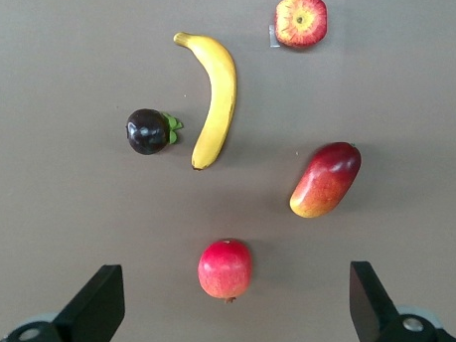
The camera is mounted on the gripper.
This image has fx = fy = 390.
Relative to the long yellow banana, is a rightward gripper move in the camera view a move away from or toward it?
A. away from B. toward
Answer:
A
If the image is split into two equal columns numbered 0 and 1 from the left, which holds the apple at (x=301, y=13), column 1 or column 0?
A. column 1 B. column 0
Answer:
A
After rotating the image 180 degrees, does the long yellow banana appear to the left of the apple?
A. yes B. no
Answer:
B
